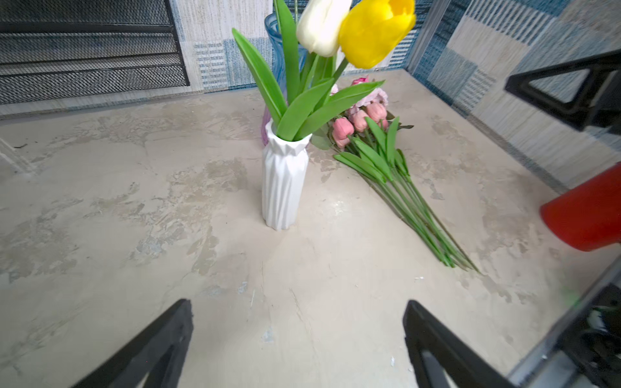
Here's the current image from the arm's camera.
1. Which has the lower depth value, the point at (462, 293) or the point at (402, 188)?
point at (462, 293)
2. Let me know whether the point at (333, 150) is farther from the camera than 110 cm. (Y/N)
N
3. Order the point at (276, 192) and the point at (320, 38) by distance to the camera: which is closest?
point at (320, 38)
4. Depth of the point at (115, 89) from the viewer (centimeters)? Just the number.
46.2
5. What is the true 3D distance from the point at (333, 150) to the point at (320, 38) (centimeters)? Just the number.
36.8
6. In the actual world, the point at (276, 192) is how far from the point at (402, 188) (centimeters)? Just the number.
30.4
